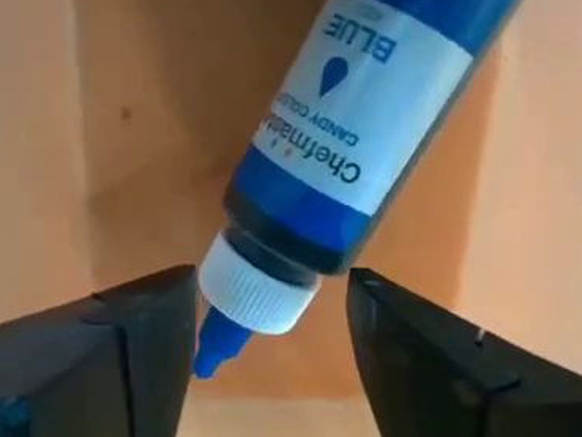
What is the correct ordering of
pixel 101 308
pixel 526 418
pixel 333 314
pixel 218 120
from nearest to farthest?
pixel 526 418 → pixel 101 308 → pixel 218 120 → pixel 333 314

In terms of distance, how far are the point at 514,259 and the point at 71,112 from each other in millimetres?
130

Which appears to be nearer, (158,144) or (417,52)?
(417,52)

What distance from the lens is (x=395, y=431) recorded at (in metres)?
0.087

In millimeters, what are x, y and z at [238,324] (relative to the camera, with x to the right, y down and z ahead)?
(-12, 23, 112)

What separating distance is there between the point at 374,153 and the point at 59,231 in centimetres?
9.1

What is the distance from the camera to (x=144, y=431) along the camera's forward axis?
6.5cm

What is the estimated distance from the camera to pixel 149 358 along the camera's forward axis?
7.1cm

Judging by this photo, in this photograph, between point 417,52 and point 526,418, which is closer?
point 526,418

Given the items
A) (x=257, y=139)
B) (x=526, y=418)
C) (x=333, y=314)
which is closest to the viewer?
(x=526, y=418)

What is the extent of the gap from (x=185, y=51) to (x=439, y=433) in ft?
0.327

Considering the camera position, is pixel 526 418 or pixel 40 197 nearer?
pixel 526 418

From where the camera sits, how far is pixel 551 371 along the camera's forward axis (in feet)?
0.224

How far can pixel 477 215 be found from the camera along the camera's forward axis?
5.86 inches

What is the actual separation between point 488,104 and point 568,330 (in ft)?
0.248

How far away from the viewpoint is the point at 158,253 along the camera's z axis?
0.470 ft

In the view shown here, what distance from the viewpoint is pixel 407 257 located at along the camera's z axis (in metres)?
0.151

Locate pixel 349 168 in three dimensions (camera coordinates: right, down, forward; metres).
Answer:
(0.011, -0.010, 0.101)

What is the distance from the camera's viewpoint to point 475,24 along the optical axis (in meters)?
0.098

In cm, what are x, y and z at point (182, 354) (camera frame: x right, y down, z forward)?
(-1.9, 2.3, 8.7)

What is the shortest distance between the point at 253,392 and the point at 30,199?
8.9 centimetres

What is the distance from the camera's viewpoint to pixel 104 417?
0.054 metres
